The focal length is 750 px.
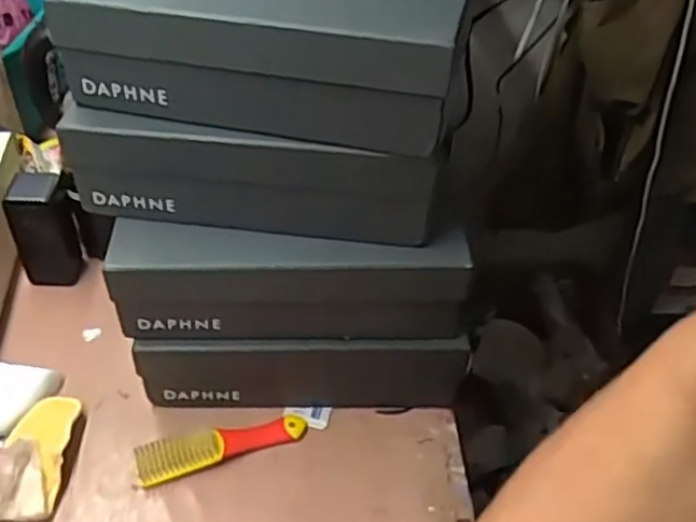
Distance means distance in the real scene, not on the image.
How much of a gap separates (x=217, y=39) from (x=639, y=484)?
0.37 meters

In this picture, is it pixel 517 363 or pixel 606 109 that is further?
pixel 517 363

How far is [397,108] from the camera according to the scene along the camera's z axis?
520 millimetres

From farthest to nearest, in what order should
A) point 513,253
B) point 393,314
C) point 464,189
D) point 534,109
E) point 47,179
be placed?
point 513,253 → point 464,189 → point 534,109 → point 47,179 → point 393,314

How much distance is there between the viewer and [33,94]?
2.877 ft

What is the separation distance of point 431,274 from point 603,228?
2.093 feet

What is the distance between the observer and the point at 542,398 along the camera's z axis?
113.7cm

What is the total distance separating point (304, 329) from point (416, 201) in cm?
16.0

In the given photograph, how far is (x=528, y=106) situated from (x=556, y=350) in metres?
0.41

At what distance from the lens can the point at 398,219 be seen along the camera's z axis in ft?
1.97

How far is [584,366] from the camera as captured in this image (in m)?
1.17

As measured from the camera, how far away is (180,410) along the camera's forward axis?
0.72m

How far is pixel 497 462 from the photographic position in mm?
1109

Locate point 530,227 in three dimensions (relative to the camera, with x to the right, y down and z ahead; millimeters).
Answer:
(265, -50, 1145)

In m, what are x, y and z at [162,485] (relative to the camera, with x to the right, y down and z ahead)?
(-0.166, 0.201, 0.664)

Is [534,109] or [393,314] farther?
[534,109]

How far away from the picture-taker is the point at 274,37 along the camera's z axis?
504 millimetres

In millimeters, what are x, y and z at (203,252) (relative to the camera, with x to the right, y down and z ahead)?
(-119, -7, 608)

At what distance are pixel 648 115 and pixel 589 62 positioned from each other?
118 mm

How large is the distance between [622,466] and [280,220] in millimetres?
328

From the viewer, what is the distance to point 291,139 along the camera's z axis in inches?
21.94

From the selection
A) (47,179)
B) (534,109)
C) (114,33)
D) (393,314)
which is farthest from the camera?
(534,109)

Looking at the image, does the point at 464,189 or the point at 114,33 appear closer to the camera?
the point at 114,33
